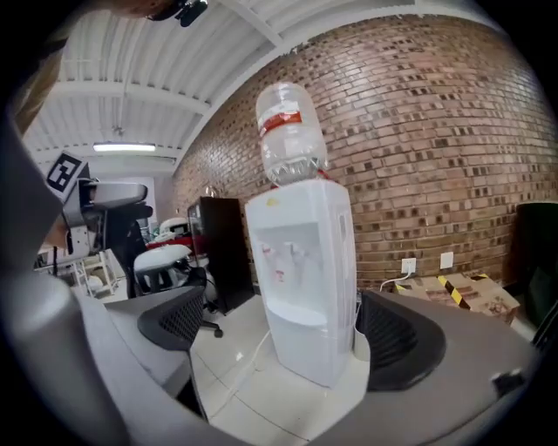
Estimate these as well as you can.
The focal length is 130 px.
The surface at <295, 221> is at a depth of 13 inches.
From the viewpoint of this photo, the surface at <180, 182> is 95 inches away.
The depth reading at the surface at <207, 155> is 63 inches.
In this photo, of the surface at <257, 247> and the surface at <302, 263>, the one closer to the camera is the surface at <302, 263>.
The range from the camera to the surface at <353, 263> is 16 inches.
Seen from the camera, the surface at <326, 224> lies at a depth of 11 inches.
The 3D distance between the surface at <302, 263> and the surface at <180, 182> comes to 129 inches.
